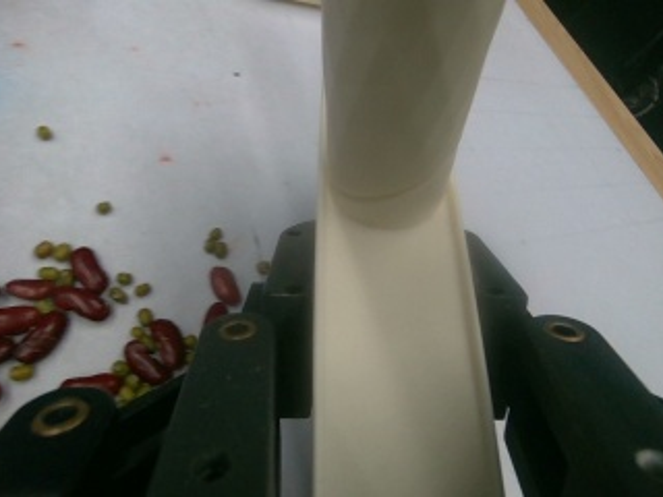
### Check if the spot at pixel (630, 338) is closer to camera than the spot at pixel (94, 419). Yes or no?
No

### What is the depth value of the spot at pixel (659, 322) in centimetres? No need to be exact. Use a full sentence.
The spot at pixel (659, 322) lies at roughly 23cm from the camera.

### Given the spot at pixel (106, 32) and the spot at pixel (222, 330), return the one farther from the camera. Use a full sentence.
Checking the spot at pixel (106, 32) against the spot at pixel (222, 330), the farther from the camera turns out to be the spot at pixel (106, 32).

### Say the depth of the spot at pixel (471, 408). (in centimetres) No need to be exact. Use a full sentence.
The depth of the spot at pixel (471, 408) is 7cm.

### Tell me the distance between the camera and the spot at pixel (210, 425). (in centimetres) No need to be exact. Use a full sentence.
The distance between the camera and the spot at pixel (210, 425) comes out to 5cm.

